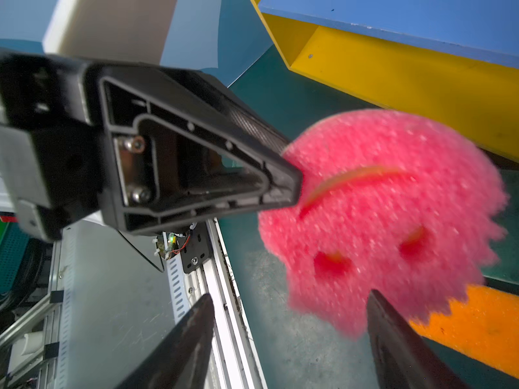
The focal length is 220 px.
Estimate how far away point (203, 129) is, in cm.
8.7
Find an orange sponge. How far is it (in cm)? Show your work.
Position in the image: (492, 328)
Edge pixels: (474, 358), (504, 292)
Size in the image = √((504 − 474)² + (358 − 292)²) = 72 px
Physical size ≈ 6.9 cm
Distance = focal length × physical size ÷ size in the image = 220 × 6.9 ÷ 72 = 21.1 cm
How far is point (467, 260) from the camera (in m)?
0.091
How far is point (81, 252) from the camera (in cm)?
62.3
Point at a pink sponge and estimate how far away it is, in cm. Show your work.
Position in the image: (388, 226)
Edge pixels: (341, 330), (425, 118)
Size in the image = √((425 − 341)² + (330 − 118)²) = 228 px
Physical size ≈ 9.7 cm
Distance = focal length × physical size ÷ size in the image = 220 × 9.7 ÷ 228 = 9.4 cm
